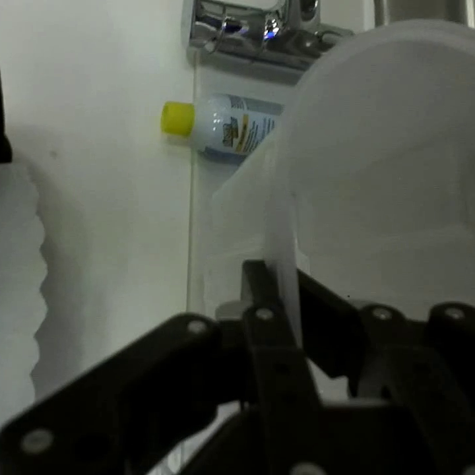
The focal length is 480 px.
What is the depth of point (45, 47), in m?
0.50
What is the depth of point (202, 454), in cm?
8.4
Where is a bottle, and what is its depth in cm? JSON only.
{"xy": [237, 125], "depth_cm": 48.2}
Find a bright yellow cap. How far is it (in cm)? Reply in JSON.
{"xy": [177, 118], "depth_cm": 48.3}
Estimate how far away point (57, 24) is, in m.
0.51
